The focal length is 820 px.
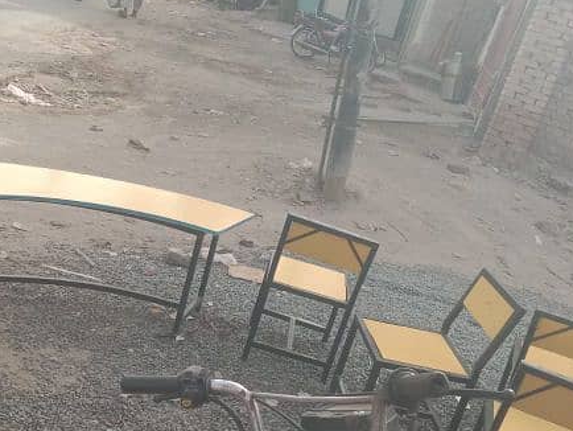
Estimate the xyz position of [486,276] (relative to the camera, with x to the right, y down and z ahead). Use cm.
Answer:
(115, 35, 474)

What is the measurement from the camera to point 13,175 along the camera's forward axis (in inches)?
190

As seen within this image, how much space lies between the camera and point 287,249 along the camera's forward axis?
16.5 feet

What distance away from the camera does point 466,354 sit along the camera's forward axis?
19.8 ft

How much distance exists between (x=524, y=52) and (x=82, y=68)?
5.98 metres

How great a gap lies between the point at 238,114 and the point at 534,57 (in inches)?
161

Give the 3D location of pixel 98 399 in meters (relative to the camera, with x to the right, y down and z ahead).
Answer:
(-0.91, 0.89, 3.97)

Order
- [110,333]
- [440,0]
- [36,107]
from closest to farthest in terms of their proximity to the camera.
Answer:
[110,333] → [36,107] → [440,0]

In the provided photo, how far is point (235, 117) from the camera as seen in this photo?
36.2ft

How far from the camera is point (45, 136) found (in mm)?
7939

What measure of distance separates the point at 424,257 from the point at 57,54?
625 centimetres

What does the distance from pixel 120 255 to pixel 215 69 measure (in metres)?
8.69

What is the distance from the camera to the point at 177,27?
58.3ft

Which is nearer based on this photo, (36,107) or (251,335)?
(251,335)

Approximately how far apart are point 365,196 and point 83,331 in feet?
15.6

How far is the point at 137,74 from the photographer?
11823 mm

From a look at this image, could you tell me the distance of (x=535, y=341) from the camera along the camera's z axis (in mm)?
4679

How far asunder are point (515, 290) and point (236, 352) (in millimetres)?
3701

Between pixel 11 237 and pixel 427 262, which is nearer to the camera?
pixel 11 237

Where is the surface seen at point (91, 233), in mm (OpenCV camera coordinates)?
(-1460, 135, 6190)

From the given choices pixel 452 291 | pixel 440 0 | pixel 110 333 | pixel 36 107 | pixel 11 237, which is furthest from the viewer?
pixel 440 0

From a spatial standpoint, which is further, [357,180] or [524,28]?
[524,28]

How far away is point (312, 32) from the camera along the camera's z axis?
18.6 meters
